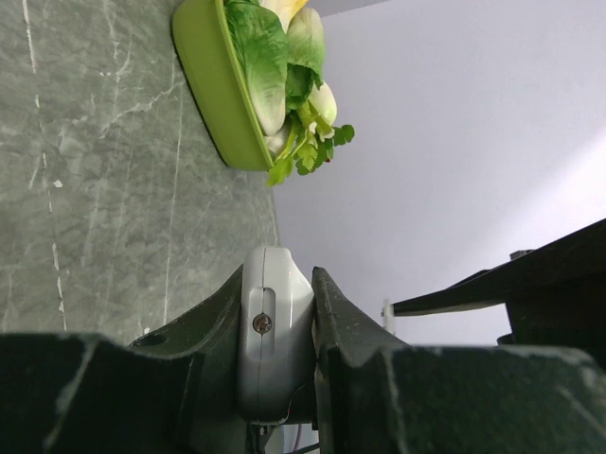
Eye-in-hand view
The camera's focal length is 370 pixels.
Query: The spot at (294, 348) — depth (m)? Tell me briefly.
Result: 0.099 m or so.
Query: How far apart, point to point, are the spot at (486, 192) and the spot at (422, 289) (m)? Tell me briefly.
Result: 0.247 m or so.
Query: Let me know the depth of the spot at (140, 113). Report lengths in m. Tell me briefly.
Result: Roughly 0.368 m from the viewpoint.
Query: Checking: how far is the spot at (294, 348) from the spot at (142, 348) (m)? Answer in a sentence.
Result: It's about 0.042 m.
